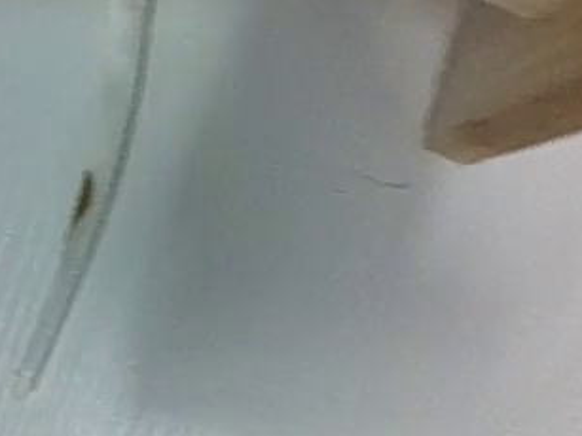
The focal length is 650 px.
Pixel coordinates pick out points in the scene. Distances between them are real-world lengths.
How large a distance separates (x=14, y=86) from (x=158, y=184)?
0.173ft

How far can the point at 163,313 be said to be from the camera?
177 mm

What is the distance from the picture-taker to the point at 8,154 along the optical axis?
176 mm

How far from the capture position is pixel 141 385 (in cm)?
17.7

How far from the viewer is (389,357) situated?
18.0 centimetres

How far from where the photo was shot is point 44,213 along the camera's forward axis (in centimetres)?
17.6

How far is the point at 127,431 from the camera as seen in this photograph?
0.580 ft

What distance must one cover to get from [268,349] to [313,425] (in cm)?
2.6

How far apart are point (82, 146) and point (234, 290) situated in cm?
5.9

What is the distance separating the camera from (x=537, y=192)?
0.181m

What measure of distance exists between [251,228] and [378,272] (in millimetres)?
37

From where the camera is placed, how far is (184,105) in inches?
6.99

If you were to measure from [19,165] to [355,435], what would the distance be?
124mm

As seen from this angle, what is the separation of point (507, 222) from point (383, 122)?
45 millimetres

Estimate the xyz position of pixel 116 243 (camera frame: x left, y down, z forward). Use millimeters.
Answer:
(48, 7, 177)

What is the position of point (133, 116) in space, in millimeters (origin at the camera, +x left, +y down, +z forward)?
(44, -29, 177)

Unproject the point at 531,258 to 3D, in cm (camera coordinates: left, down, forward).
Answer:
(-7.0, 1.2, 18.1)

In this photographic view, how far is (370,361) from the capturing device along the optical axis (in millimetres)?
179
